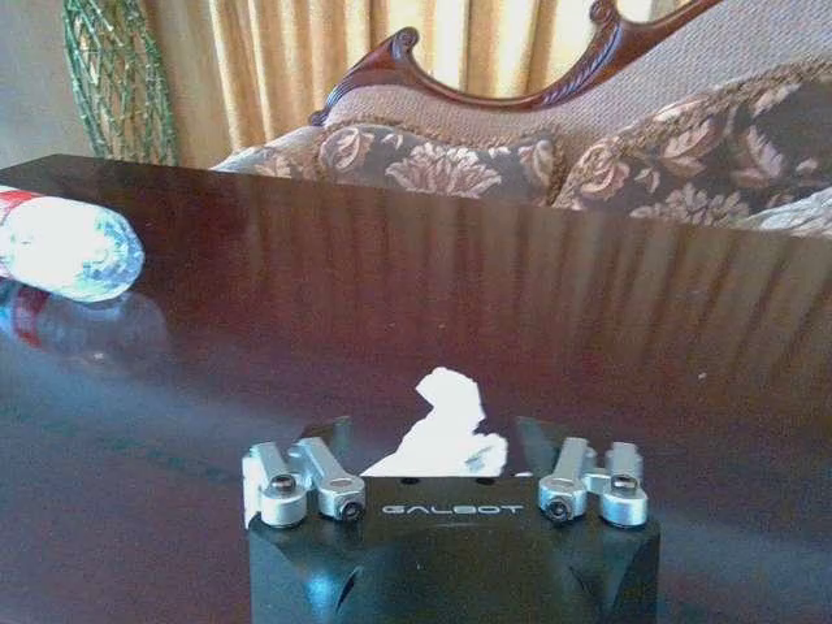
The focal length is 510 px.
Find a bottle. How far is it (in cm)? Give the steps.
Position in the image: (65, 248)
Endpoints: (58, 295), (77, 201)
Span in the image = √((77 - 58)² + (295 - 201)²) = 96 px
Real span ≈ 6.3 cm
Distance = focal length · real span / span in the image = 510 · 6.3 / 96 = 33.5 cm
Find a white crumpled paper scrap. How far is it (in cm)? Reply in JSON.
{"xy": [442, 421], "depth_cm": 24.1}
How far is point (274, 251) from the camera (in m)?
0.406
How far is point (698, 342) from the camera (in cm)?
29.9
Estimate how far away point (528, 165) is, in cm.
139.6
